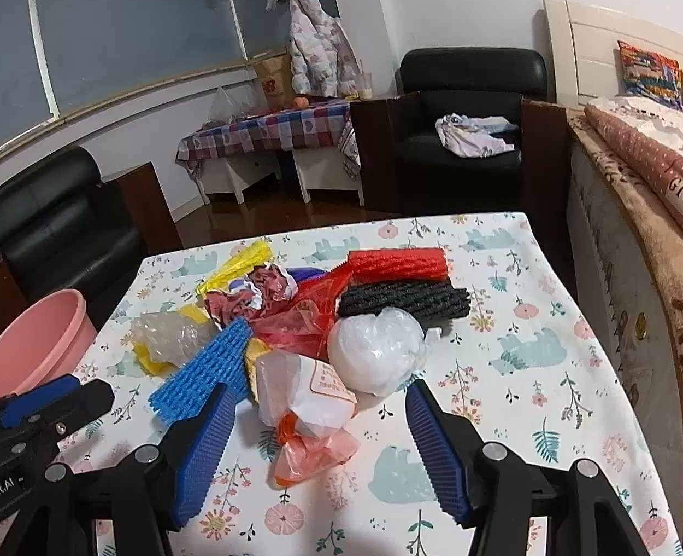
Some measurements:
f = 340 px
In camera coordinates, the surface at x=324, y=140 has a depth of 1.565 m.
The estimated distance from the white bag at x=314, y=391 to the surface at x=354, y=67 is 2.035 m.
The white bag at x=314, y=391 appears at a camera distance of 0.167 m.
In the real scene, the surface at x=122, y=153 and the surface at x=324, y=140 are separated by 1.266 m, point to point.
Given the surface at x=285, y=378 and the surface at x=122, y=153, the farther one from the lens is the surface at x=122, y=153.
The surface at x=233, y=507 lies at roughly 0.160 m from the camera.
